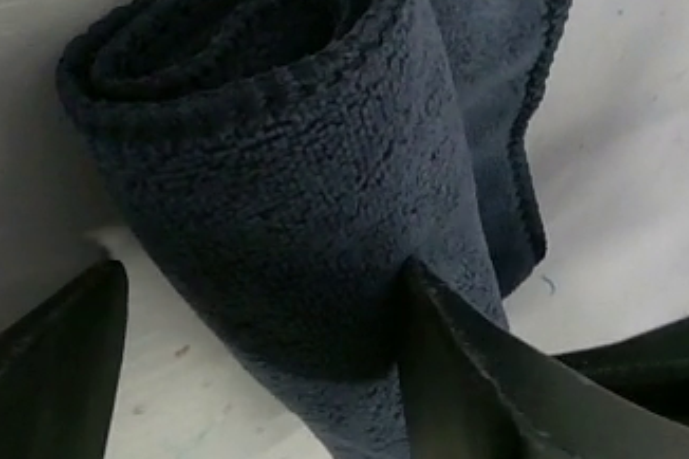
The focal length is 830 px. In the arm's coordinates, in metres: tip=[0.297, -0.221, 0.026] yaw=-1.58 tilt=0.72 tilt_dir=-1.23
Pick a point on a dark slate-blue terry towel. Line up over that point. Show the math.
Dark slate-blue terry towel: at (303, 115)
Where the gripper would land: (260, 267)
Offset right in the picture ≈ -0.004 m
Offset up in the picture ≈ 0.043 m
Picture right, in the arm's axes = (cos(yaw), sin(yaw)) = (cos(-1.58), sin(-1.58)) = (-0.009, -1.000)
Picture up, in the arm's axes = (-sin(yaw), cos(yaw)) = (1.000, -0.009)
Move = offset right × picture right + offset up × picture up = -0.004 × (-0.009, -1.000) + 0.043 × (1.000, -0.009) = (0.043, 0.004) m
Target = tip + move = (0.297, -0.221) + (0.043, 0.004) = (0.340, -0.217) m
Distance to move = √(0.043² + 0.004²) = 0.043 m
Lined up before the move (within 0.02 m)? 0.043 ≥ 0.02, so no
